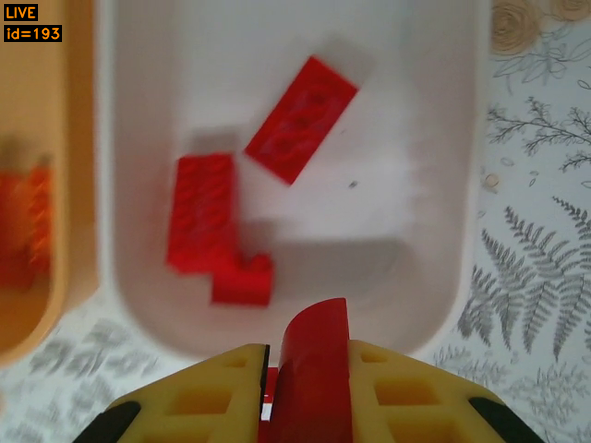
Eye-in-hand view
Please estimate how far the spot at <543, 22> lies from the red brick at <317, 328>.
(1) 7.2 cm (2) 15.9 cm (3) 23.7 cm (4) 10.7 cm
3
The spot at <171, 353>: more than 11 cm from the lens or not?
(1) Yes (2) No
1
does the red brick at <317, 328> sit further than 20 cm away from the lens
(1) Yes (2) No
2
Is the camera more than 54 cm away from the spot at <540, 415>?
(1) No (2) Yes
1
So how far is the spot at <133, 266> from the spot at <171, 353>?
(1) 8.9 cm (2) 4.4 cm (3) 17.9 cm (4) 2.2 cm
2
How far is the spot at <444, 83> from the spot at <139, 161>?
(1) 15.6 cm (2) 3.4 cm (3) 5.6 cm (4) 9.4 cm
1
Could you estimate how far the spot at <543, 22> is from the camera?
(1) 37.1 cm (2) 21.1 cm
2
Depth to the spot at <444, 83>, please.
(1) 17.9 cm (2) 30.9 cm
1
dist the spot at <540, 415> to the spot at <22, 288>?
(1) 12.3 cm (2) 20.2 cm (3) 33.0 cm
3
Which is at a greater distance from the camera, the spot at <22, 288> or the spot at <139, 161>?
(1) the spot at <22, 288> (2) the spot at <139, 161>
1
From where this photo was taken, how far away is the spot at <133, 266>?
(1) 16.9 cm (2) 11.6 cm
1
